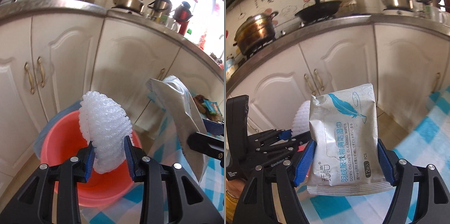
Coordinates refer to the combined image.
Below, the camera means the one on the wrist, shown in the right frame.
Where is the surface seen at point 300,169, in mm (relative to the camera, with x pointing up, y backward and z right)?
(-44, -70, -30)

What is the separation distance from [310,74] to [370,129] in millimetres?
446

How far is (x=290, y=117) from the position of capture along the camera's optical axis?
55.7 centimetres

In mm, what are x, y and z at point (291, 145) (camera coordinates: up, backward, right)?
(-48, -140, -69)

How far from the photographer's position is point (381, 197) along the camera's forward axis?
0.351 ft

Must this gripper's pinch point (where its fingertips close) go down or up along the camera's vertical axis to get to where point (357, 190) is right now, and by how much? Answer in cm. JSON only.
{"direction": "down", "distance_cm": 3.6}

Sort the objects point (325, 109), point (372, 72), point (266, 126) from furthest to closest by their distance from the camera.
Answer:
point (372, 72) → point (266, 126) → point (325, 109)

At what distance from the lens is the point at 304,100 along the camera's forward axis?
539mm

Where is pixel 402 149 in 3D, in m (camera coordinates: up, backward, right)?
(-0.064, -0.148, 0.108)

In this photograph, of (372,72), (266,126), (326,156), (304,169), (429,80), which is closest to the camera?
(304,169)

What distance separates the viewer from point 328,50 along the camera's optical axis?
43.4 cm

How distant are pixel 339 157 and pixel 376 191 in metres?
0.05

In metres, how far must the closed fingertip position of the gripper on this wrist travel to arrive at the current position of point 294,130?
0.11

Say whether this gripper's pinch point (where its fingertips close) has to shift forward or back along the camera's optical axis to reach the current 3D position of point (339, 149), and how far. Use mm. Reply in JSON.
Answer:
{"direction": "back", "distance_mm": 25}

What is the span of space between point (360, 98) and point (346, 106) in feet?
0.06

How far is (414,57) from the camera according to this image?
0.34 m

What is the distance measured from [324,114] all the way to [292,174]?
3.01 inches

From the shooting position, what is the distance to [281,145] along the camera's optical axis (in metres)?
0.13

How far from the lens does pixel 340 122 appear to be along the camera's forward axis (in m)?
0.12

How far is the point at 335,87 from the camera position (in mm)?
587

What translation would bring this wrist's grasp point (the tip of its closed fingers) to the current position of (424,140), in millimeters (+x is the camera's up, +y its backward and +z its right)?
(-13, -15, 148)

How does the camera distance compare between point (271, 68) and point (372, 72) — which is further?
point (372, 72)

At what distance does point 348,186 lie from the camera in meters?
0.08

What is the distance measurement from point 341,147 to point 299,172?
0.05 metres

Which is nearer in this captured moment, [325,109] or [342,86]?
[325,109]

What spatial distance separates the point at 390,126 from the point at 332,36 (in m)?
0.77

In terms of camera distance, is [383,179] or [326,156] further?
[326,156]
